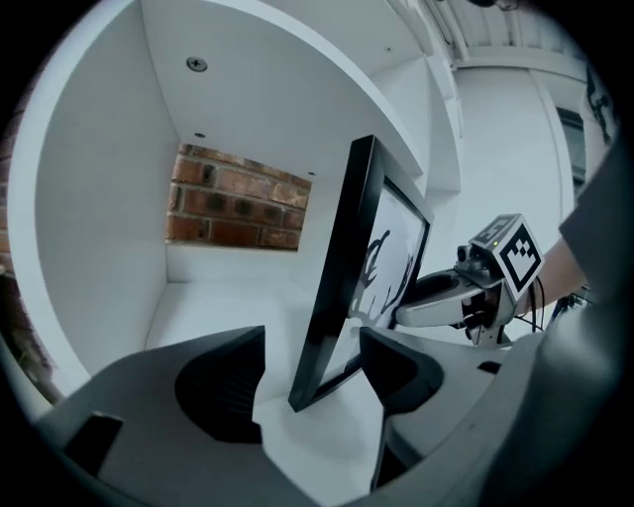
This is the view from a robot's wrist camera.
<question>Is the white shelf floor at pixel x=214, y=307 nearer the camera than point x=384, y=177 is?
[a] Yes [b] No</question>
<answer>[b] No</answer>
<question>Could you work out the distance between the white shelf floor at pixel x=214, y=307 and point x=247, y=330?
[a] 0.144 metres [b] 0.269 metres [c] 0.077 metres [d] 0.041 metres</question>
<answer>[a] 0.144 metres</answer>
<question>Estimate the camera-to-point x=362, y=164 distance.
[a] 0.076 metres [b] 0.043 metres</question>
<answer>[a] 0.076 metres</answer>
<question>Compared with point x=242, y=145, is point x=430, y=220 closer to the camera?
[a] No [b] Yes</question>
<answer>[b] Yes</answer>
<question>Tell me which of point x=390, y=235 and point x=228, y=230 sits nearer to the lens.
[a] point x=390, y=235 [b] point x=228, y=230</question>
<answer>[a] point x=390, y=235</answer>
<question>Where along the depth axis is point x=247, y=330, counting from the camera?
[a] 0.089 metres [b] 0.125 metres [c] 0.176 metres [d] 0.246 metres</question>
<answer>[a] 0.089 metres</answer>
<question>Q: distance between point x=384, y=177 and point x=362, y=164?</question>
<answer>0.022 metres</answer>
